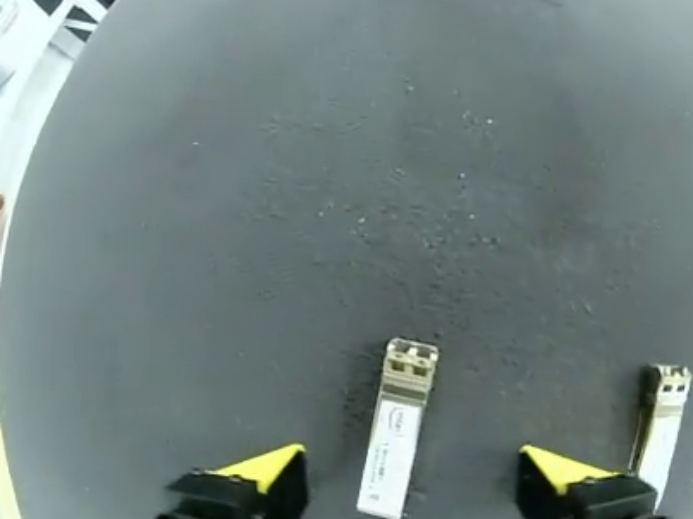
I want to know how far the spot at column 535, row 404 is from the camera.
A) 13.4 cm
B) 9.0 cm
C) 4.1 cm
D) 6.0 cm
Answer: B
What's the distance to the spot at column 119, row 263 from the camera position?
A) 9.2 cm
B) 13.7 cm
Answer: B
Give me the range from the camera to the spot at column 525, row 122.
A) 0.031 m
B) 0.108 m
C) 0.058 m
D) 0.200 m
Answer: B
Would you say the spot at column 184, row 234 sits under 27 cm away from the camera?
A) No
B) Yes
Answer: B
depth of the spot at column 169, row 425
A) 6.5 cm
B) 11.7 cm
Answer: B
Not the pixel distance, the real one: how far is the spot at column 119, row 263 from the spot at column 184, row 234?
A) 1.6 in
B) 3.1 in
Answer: A
